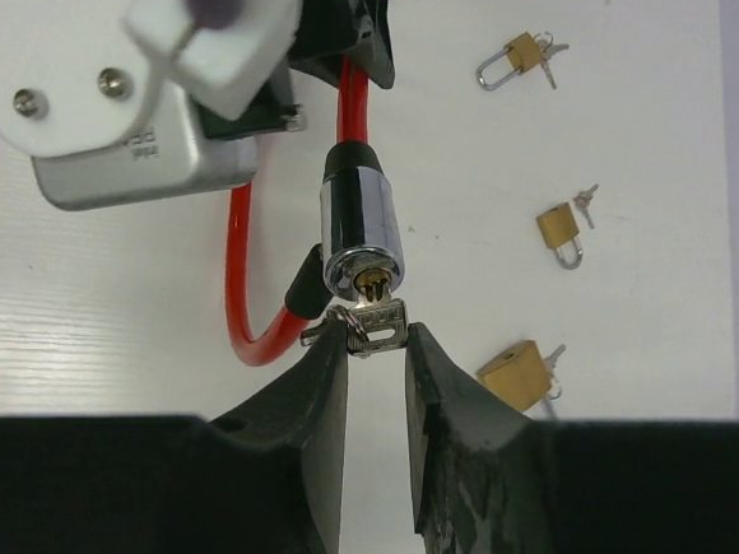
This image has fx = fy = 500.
Checking: how far is point (x=180, y=96) from my camera right now?
A. 5.8 centimeters B. 8.7 centimeters
B
Does the gap between the lens and point (x=410, y=251) exceed 20 centimeters?
A. Yes B. No
A
Measure the straight-line distance from point (x=181, y=364) to point (x=723, y=182).
A. 61.9 centimeters B. 30.1 centimeters C. 14.7 centimeters D. 7.1 centimeters
A
How far from the camera would you say point (x=214, y=156) is?
A. 6.0 centimeters B. 9.4 centimeters
B
I want to know how far point (x=337, y=181) is from the camera.
A. 3.8 centimeters B. 16.9 centimeters C. 35.6 centimeters D. 8.0 centimeters
B
